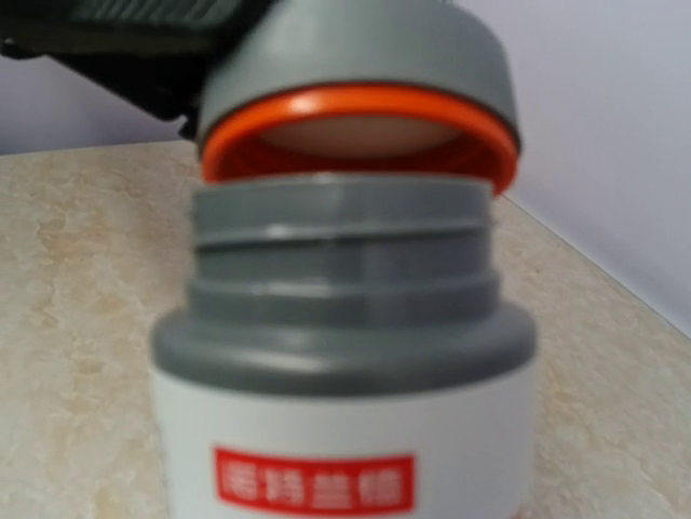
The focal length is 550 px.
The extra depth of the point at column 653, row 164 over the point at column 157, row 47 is 20.1 inches.
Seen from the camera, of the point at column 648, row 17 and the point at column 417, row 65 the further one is the point at column 648, row 17.
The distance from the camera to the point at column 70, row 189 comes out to 22.4 inches.
